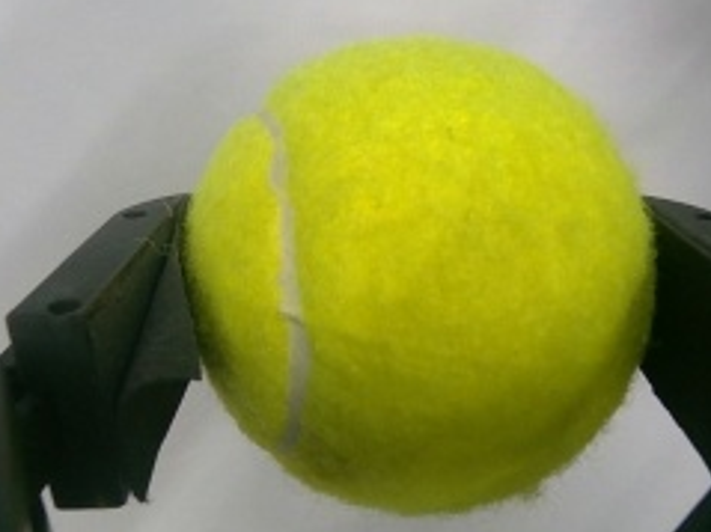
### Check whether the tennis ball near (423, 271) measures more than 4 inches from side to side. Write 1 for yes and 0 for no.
0

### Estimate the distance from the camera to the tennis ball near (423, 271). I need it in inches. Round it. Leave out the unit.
3

